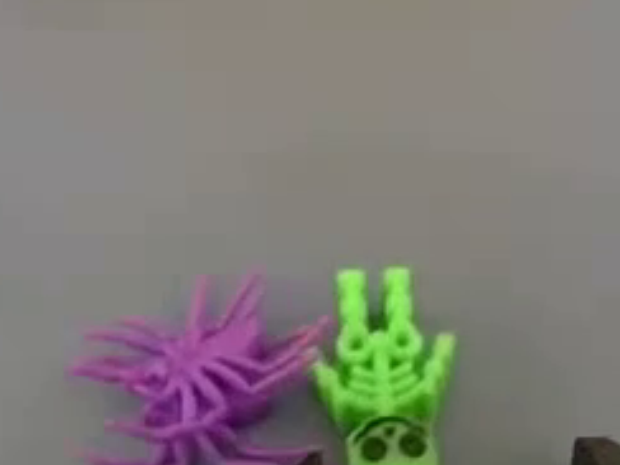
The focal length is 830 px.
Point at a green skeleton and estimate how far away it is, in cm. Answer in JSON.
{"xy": [379, 390], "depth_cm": 10.5}
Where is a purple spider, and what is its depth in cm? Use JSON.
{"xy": [209, 374], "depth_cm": 11.0}
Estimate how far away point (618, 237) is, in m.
0.13
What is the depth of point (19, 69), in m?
0.15
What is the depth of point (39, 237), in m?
0.13
